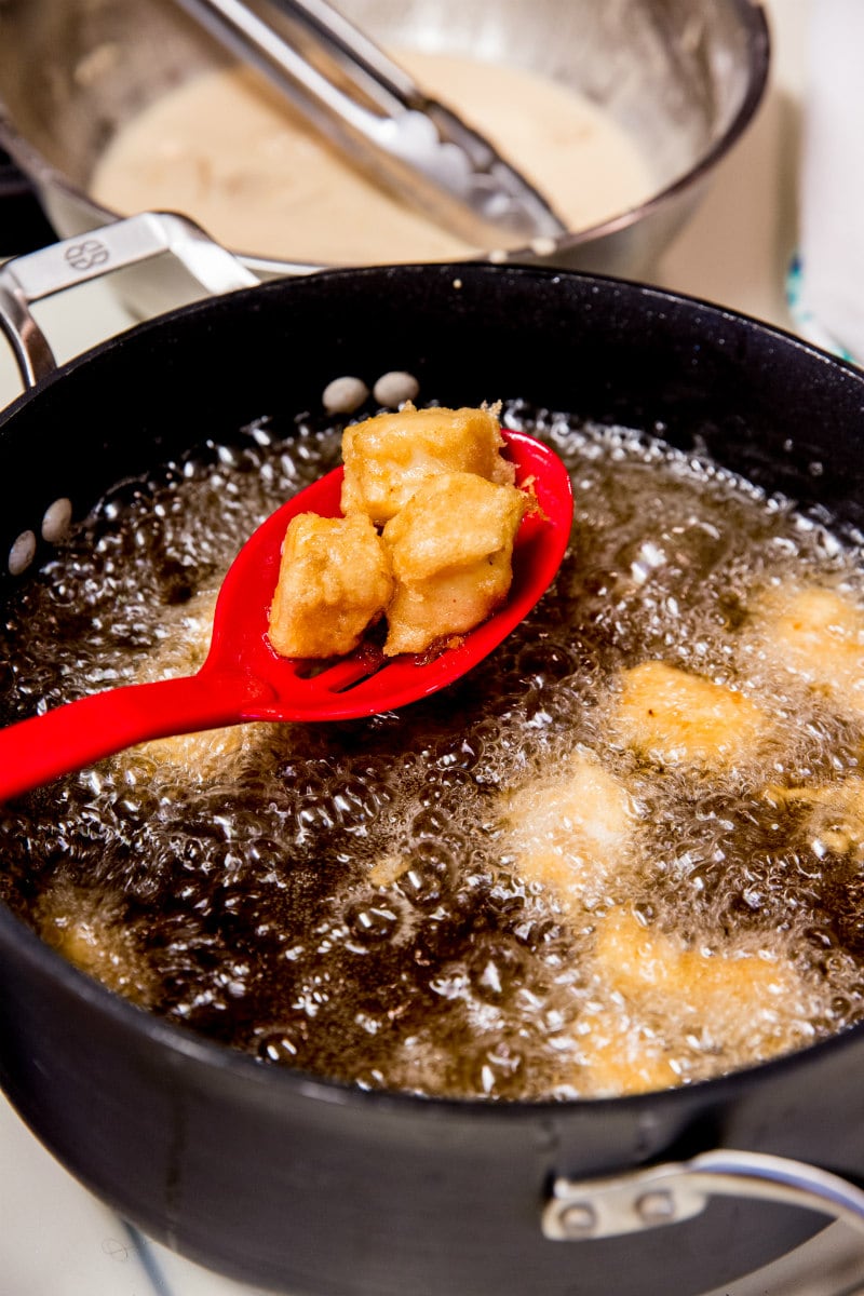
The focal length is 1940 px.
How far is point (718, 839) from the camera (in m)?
0.507
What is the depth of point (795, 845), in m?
0.508
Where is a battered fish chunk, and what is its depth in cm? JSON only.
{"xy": [705, 989], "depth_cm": 47.4}
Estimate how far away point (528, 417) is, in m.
0.618
